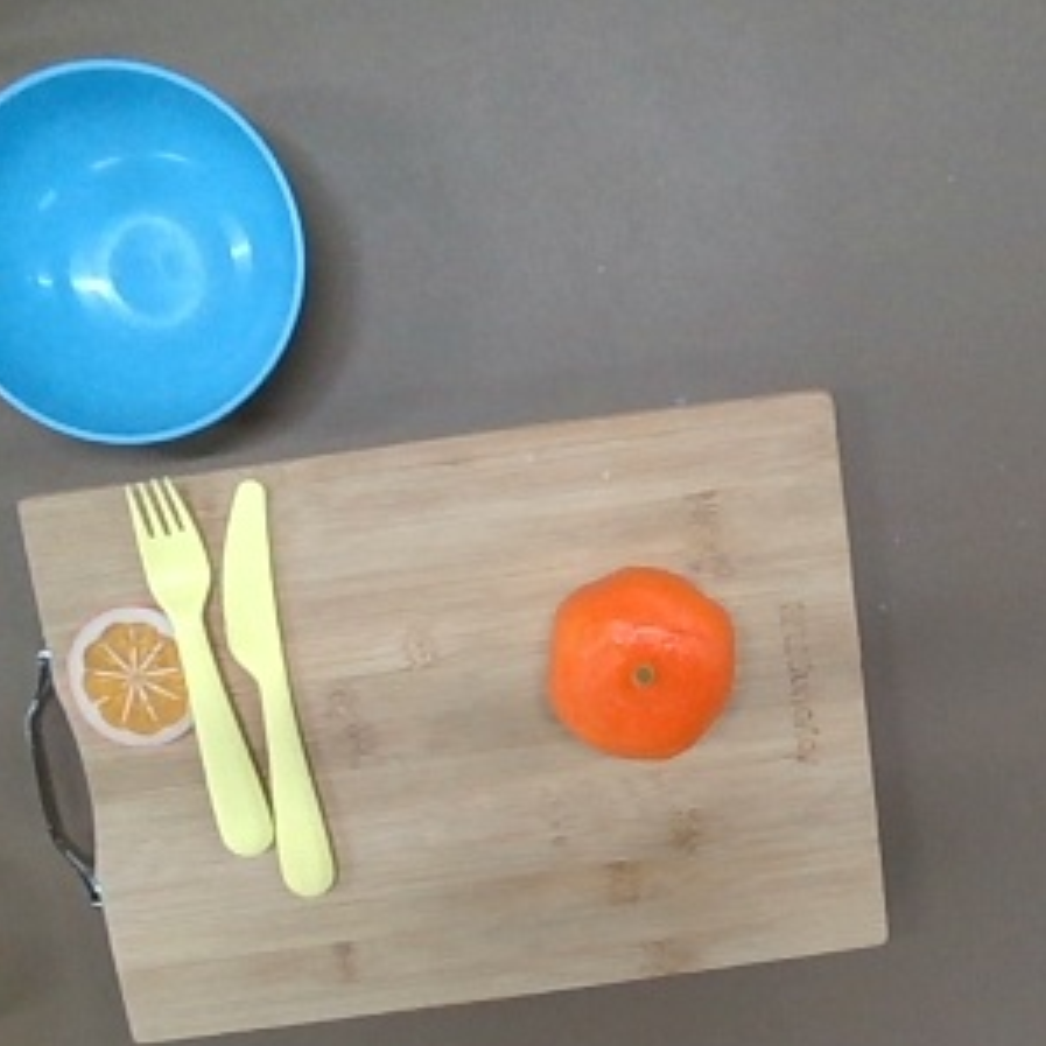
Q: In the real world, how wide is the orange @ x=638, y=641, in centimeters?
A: 6.8 cm
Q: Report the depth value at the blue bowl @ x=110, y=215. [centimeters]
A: 52.0 cm
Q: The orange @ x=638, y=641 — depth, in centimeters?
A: 49.9 cm
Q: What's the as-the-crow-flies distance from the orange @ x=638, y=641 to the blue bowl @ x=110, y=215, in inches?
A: 10.3 in
